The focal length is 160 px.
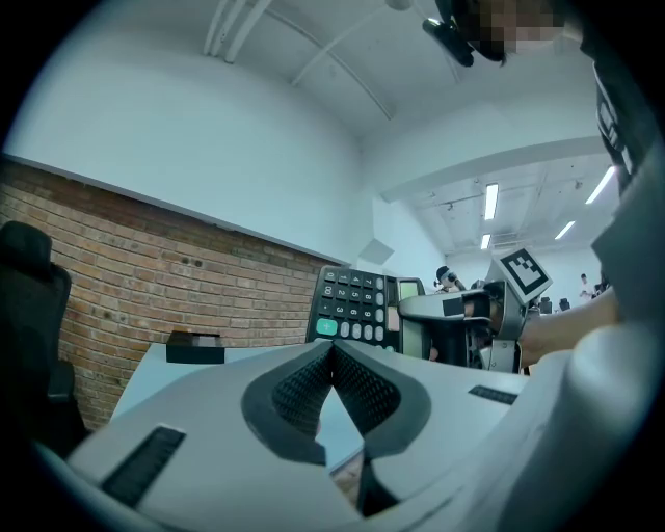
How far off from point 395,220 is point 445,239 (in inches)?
125.30

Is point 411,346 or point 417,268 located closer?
point 411,346

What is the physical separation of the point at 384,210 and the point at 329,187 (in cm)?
56.4

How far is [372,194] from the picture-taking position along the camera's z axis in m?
1.287

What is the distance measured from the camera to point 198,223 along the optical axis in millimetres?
669

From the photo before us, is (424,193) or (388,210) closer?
(388,210)

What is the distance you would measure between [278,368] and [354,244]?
4.177ft

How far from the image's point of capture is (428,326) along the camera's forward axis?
7.34 inches

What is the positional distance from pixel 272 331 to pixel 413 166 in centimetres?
169.3

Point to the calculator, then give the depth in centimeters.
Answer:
(353, 307), 19.0 centimeters

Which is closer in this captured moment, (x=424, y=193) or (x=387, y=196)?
(x=387, y=196)

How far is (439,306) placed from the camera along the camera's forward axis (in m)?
0.163

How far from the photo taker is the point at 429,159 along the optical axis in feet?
3.411

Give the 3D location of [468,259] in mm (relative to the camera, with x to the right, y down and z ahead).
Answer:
(4681, -150, 4412)

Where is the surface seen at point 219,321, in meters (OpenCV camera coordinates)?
(-0.602, 0.311, 0.703)

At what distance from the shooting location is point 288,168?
94.3 centimetres

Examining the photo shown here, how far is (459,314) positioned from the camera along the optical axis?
0.147 m

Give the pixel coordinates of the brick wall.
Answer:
[156,280]

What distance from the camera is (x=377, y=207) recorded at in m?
1.310
